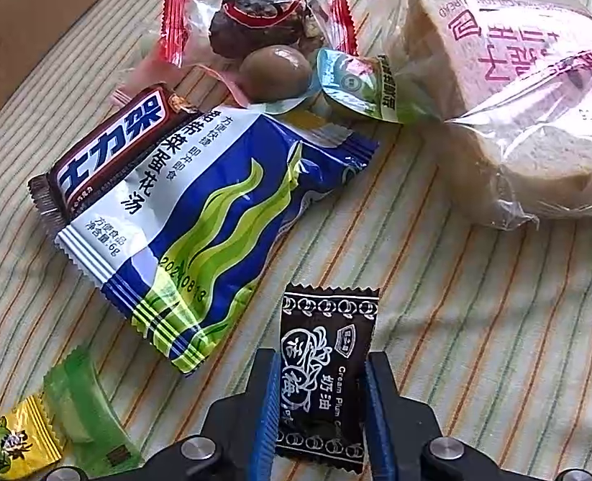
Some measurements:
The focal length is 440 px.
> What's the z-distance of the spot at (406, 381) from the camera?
I'd estimate 12.6 cm.
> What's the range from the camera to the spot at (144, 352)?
It's roughly 14.2 cm from the lens.
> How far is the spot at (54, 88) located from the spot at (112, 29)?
Around 4.7 cm.
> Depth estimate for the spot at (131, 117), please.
Estimated at 16.0 cm.
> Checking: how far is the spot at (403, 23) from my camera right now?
It's roughly 16.1 cm from the lens.
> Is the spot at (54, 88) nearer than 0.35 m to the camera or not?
yes
